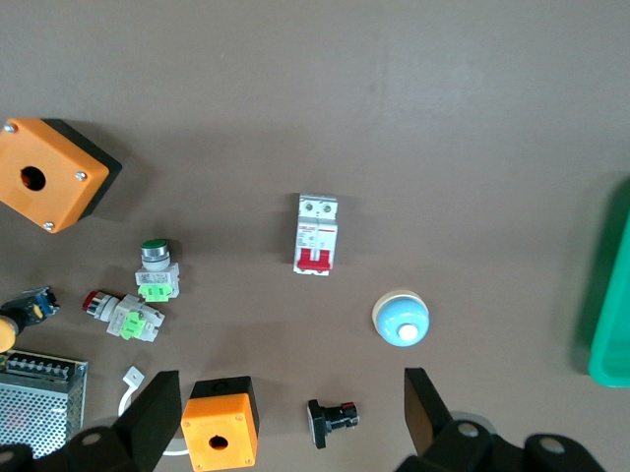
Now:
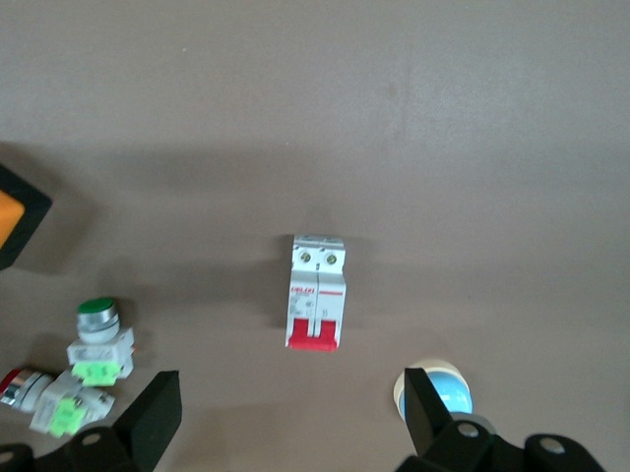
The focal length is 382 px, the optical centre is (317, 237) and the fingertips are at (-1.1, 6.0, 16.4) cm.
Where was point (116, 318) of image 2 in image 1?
[168, 253]
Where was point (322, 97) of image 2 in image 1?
[321, 92]
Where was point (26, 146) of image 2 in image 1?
[105, 125]
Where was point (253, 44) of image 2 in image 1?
[271, 51]
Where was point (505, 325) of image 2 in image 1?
[456, 264]
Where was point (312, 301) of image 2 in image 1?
[313, 236]
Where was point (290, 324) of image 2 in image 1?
[298, 252]
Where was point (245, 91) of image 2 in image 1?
[265, 86]
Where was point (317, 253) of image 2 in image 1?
[317, 204]
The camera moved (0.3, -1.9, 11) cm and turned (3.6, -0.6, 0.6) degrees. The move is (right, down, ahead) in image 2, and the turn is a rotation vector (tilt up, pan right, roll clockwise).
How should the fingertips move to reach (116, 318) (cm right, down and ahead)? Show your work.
Match in image 1: (168, 253)
Lens distortion: small
Without the rotation = (168, 253) rotated by (-3.6, 0.6, -0.6) degrees = (172, 279)
Disparity in x = 172 - 116 = 56 px
Pixels from centre = 172 - 317 = -145 px
Depth = (focal length · move right - pixels from centre · move ahead) / disparity = (382 · 0.3 - (-145) · 11) / 56 = (114.6 - (-1595)) / 56 = 1709.6 / 56 = 30.5 cm
Right of the camera = (x - centre x) · depth / focal length = (116 - 317) · 30.5 / 382 = -16.0 cm
Down from the camera = (y - centre y) · depth / focal length = (318 - 237) · 30.5 / 382 = 6.5 cm
From the fingertips = (right, down, depth) - fingertips = (-16.0, 6.5, 30.5) - (-1.1, 6.0, 16.4) = (-14.9, 0.5, 14.1) cm
Is that point where the fingertips would close? no
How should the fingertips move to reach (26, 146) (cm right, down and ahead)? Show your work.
Match in image 1: (105, 125)
Lens distortion: small
Without the rotation = (105, 125) rotated by (-3.6, 0.6, -0.6) degrees = (113, 153)
Disparity in x = 113 - 26 = 87 px
Pixels from centre = 113 - 317 = -204 px
Depth = (focal length · move right - pixels from centre · move ahead) / disparity = (382 · 0.3 - (-204) · 11) / 87 = (114.6 - (-2244)) / 87 = 2358.6 / 87 = 27.1 cm
Right of the camera ≈ -20.9 cm
Down from the camera ≈ -6.6 cm
From the fingertips = (right, down, depth) - fingertips = (-20.9, -6.6, 27.1) - (-1.1, 6.0, 16.4) = (-19.8, -12.6, 10.7) cm
Is that point where the fingertips would close? no
